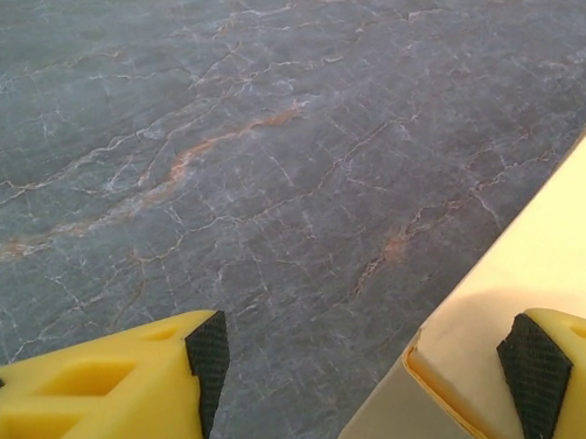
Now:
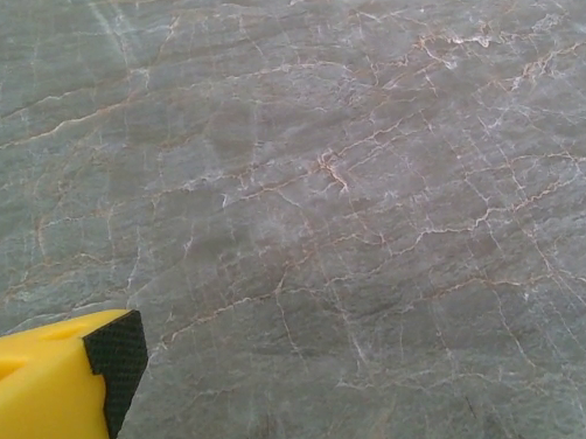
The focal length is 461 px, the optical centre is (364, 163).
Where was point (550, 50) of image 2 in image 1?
out of view
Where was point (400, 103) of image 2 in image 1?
out of view
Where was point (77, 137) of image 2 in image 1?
out of view
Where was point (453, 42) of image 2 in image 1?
out of view
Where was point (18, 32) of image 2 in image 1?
out of view
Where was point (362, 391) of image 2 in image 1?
out of view
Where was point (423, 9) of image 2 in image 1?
out of view
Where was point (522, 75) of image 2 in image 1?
out of view
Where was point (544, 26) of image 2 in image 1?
out of view
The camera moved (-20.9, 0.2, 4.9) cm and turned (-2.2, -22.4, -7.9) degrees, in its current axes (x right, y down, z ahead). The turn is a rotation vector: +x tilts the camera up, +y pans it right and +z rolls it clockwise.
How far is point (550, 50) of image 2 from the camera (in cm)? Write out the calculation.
In image 1: out of view, so can't triangulate
Depth ~ 23.2 cm
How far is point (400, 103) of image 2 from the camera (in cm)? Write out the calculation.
In image 1: out of view, so can't triangulate
Depth ~ 21.4 cm
